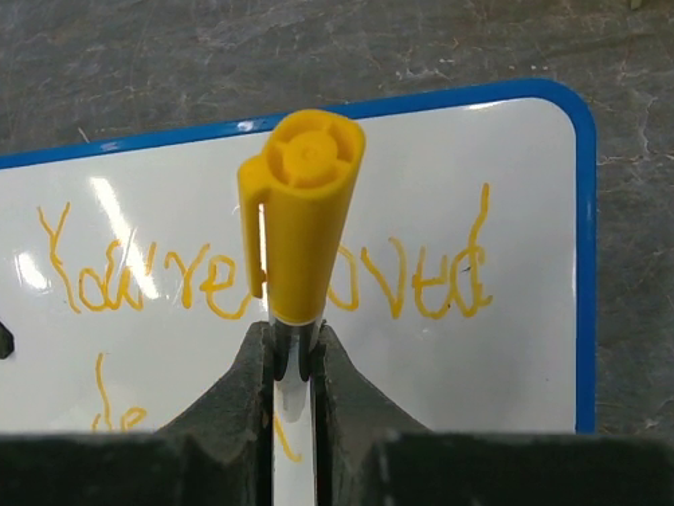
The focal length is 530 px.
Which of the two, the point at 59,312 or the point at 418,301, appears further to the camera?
the point at 59,312

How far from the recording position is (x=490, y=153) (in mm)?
182

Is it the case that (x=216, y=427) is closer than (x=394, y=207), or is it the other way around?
(x=216, y=427)

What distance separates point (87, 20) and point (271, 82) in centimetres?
24.0

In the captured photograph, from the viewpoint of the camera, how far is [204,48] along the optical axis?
17.69 inches

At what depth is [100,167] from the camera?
0.217m

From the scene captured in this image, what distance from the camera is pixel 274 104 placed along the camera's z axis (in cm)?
40.2

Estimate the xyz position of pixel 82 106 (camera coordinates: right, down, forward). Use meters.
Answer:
(-0.227, -0.131, 0.459)

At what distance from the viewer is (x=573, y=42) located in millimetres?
361

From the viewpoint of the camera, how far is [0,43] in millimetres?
534

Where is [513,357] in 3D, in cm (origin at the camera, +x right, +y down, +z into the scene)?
(6.4, 3.8, 19.5)

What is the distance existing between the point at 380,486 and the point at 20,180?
0.242m

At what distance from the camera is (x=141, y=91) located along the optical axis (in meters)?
0.446

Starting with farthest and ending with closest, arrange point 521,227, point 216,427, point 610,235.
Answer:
point 610,235 > point 521,227 > point 216,427

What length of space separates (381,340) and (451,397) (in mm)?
35

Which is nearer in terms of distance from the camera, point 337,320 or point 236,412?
point 236,412

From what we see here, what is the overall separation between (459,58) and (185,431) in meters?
0.359

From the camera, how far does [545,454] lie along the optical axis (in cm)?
3.4

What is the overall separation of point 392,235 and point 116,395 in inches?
6.04

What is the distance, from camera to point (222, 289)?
0.216m

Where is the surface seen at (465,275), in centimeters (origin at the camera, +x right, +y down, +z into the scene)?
(4.6, 0.8, 19.2)

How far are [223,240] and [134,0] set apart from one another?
1.338ft

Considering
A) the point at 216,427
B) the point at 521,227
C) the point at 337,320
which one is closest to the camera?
the point at 216,427
